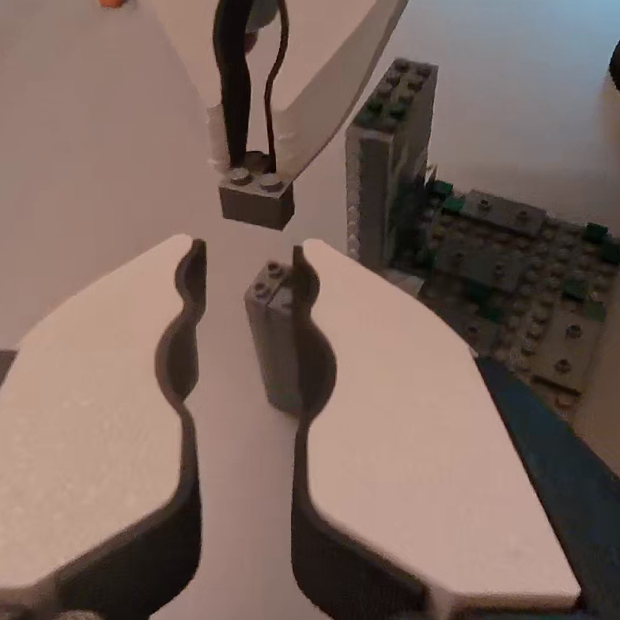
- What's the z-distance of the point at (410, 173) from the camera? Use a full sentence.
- The point at (410, 173) sits 0.243 metres from the camera.
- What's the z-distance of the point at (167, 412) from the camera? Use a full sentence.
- The point at (167, 412) sits 0.082 metres from the camera.
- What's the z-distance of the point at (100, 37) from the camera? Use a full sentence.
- The point at (100, 37) sits 0.395 metres from the camera.
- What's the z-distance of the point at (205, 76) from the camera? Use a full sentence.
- The point at (205, 76) sits 0.141 metres from the camera.
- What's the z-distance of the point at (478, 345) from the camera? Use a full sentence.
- The point at (478, 345) sits 0.241 metres from the camera.
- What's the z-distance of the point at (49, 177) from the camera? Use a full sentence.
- The point at (49, 177) sits 0.317 metres from the camera.
